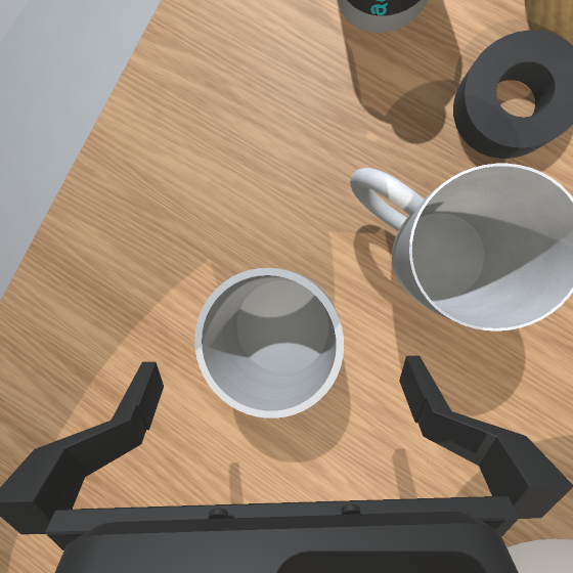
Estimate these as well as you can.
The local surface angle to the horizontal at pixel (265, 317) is 0°.
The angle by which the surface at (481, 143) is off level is 90°.
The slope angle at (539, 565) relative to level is 82°.
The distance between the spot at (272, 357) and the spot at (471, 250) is 6.0 inches.
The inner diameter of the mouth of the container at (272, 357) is 2.8 inches.
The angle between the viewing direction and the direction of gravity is 8°.
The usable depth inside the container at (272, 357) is 2.2 inches.
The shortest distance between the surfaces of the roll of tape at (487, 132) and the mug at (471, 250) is 1.6 inches.
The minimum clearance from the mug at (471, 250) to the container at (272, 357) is 1.5 inches.
